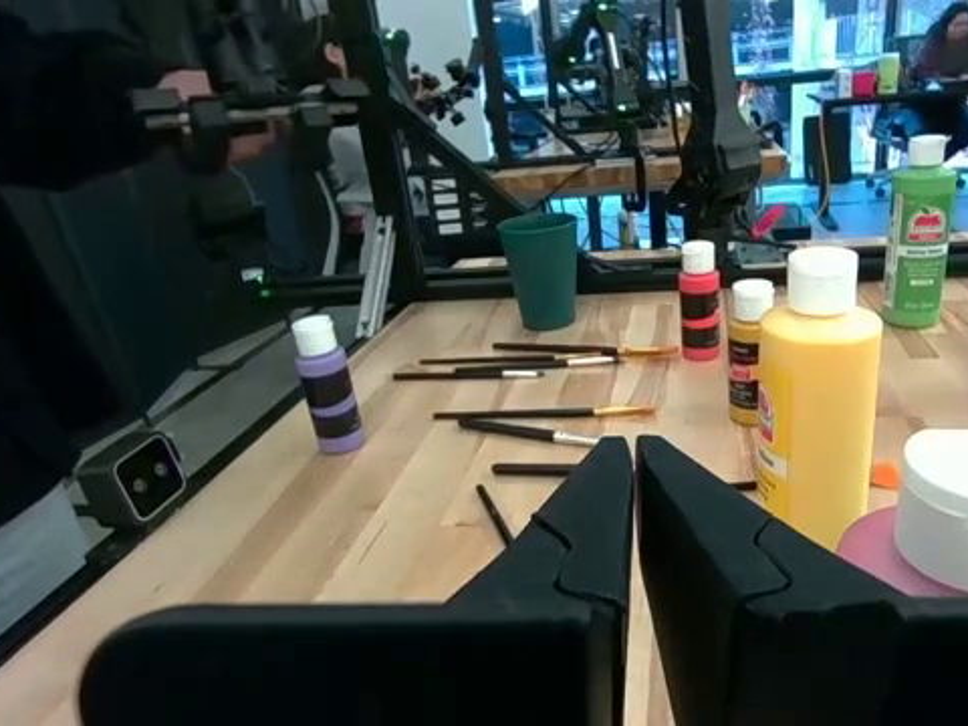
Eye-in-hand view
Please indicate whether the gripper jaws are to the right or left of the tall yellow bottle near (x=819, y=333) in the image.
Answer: left
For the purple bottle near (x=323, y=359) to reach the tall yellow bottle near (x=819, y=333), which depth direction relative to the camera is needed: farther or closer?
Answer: closer
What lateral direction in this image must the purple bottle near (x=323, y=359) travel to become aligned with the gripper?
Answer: right
